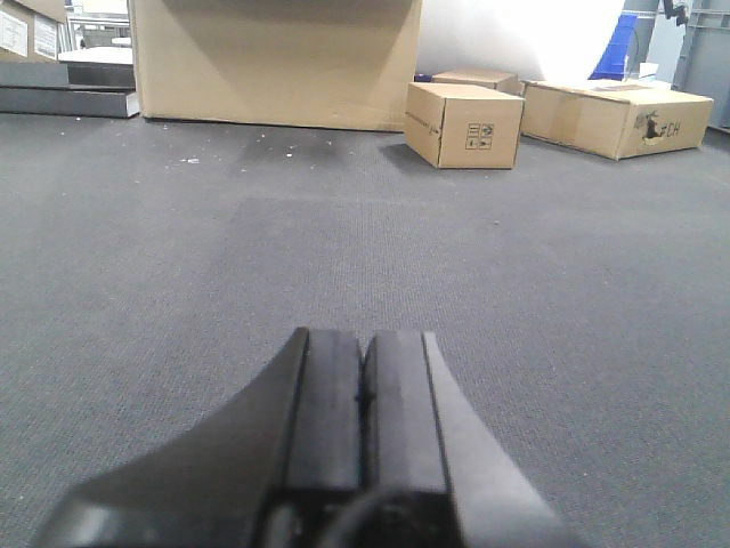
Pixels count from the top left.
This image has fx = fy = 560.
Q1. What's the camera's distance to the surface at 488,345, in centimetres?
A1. approx. 37cm

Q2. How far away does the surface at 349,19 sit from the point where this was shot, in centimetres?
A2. approx. 89cm

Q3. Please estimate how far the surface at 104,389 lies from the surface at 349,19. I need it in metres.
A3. approx. 0.74m

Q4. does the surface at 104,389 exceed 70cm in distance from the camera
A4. no

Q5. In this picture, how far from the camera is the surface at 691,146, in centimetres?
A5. approx. 96cm

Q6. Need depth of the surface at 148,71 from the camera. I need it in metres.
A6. approx. 0.90m

